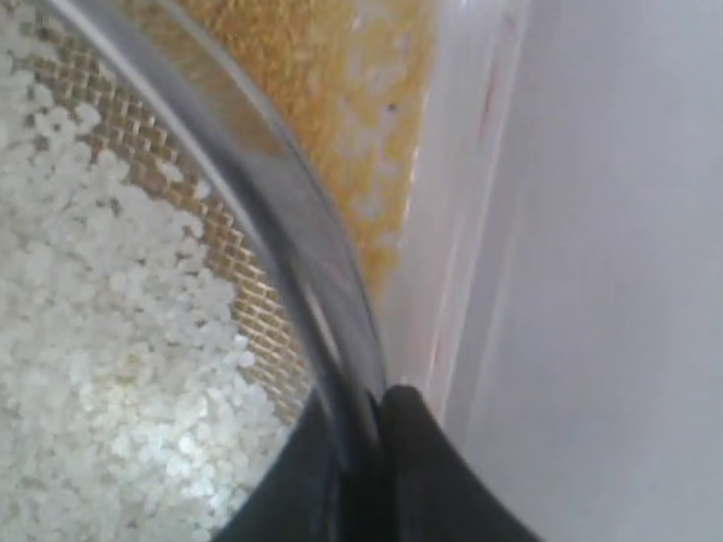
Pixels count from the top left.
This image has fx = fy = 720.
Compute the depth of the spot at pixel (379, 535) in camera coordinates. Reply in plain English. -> In camera coordinates, the spot at pixel (379, 535) has a depth of 9.1 cm.
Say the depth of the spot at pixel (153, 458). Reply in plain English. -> The depth at the spot at pixel (153, 458) is 15.2 cm.
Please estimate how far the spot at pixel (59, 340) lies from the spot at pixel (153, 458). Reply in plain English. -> The segment joining the spot at pixel (59, 340) and the spot at pixel (153, 458) has a length of 3.1 cm.
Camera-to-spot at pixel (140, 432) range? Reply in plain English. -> In this image, the depth of the spot at pixel (140, 432) is roughly 15.1 cm.
